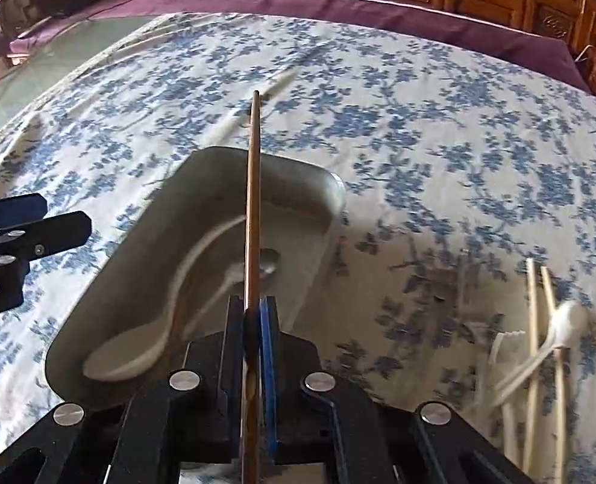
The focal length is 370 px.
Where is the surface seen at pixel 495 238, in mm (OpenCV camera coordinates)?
(167, -1, 281)

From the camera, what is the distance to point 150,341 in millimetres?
219

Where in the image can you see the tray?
[313,185]

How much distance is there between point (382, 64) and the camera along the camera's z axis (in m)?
0.454

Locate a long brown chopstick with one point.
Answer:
(253, 221)

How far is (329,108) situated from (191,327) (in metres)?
0.279

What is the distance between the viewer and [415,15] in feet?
2.846

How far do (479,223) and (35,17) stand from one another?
71.75 inches

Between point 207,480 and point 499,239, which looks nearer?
point 207,480

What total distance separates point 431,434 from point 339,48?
20.86 inches

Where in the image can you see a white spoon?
(566, 323)

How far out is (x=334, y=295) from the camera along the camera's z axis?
0.256 meters

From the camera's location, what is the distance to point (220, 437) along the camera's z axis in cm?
7.0

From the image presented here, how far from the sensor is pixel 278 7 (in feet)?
3.022

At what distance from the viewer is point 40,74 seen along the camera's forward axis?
531mm

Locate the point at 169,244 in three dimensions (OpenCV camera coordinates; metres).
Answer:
(-0.095, 0.003, 0.264)

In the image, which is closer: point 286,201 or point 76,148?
point 286,201

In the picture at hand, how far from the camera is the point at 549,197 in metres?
0.307

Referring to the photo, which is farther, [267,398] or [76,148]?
[76,148]

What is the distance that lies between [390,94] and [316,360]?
39.0cm
